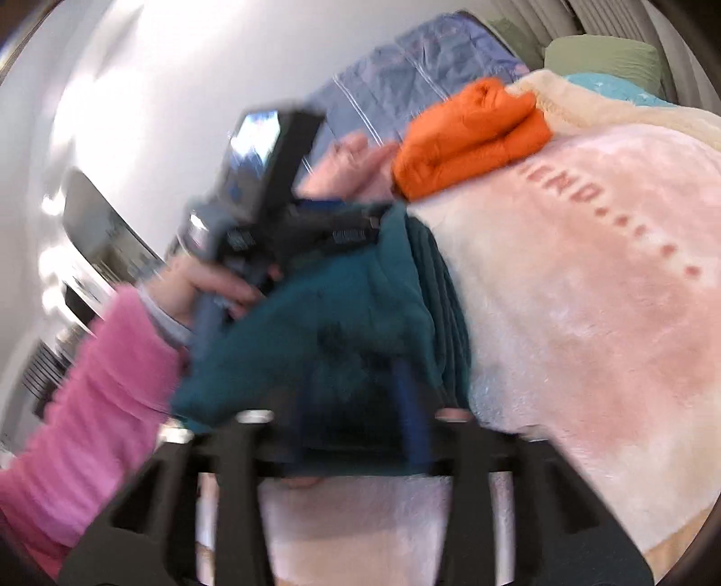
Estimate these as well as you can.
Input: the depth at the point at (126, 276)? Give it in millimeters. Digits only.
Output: 3010
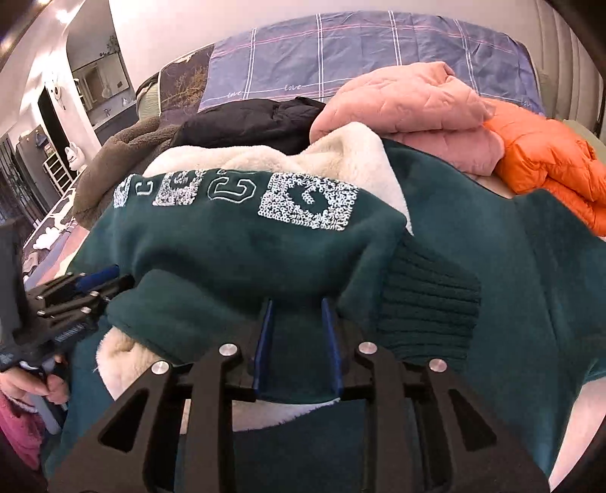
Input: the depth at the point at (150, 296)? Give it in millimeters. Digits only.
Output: 121
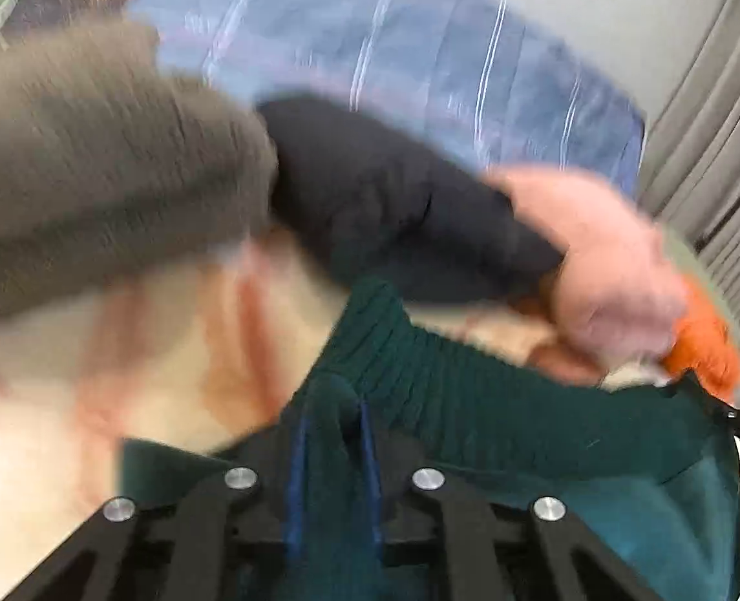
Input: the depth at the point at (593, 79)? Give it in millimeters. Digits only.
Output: 985
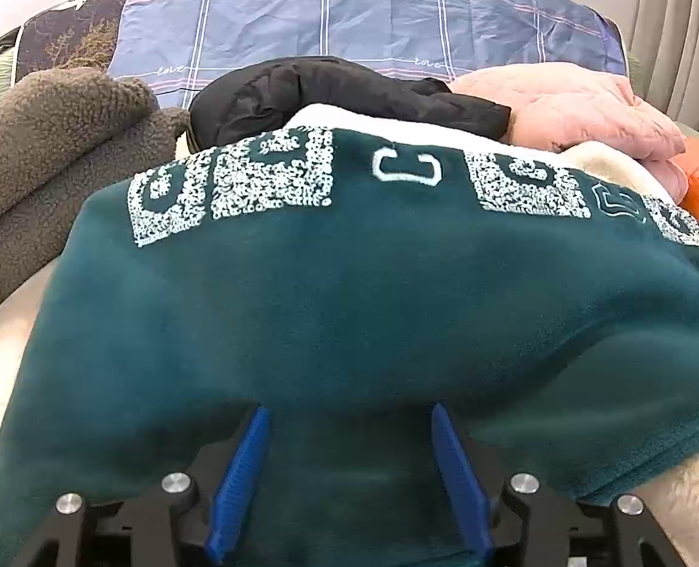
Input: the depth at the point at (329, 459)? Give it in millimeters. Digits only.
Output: 105
